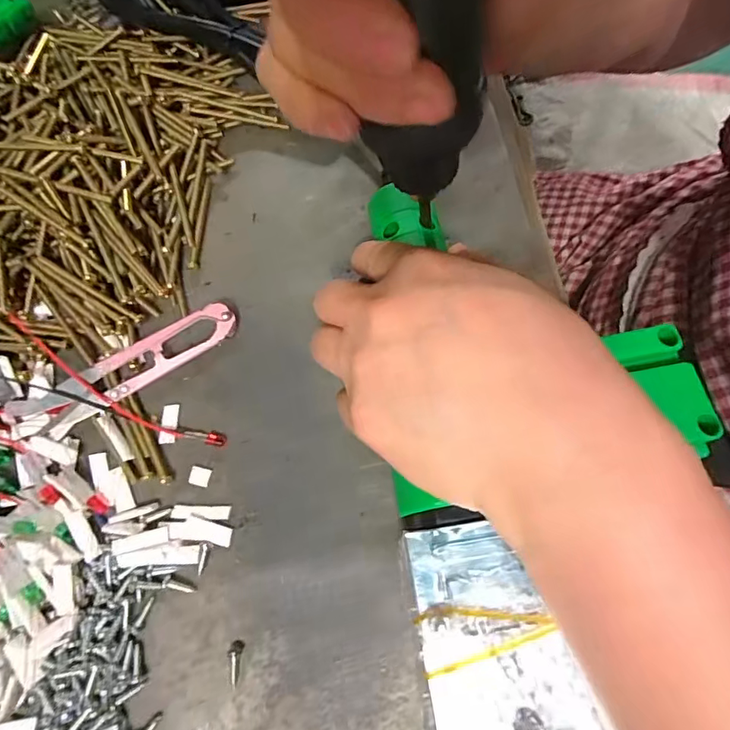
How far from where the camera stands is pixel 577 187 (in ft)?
1.321

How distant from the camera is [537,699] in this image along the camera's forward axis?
0.162 metres

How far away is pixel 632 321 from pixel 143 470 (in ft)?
0.900

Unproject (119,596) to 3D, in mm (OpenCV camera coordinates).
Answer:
(-103, 97, 204)

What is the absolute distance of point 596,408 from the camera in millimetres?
126

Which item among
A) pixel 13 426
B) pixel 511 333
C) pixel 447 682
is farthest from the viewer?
pixel 13 426

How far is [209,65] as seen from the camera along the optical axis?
0.276m

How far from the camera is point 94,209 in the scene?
235mm

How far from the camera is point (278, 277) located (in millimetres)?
244

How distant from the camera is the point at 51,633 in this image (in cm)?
19.5

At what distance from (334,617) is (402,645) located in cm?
3.0

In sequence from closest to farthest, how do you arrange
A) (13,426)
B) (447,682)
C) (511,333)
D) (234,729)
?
(511,333), (447,682), (234,729), (13,426)

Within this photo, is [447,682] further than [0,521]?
No

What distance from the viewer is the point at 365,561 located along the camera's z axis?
0.682ft

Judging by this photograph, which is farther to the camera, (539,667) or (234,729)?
(234,729)

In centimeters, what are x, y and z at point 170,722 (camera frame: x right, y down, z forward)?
(-7.8, 14.1, 19.6)

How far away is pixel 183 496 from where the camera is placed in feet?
0.713

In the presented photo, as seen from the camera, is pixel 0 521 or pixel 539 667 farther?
pixel 0 521

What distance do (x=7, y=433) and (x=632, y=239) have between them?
1.289ft

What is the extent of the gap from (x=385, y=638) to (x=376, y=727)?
30 millimetres

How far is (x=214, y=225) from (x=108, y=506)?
150 mm

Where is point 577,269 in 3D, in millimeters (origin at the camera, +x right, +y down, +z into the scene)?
(172, -78, 377)

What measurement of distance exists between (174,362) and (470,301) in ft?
0.499
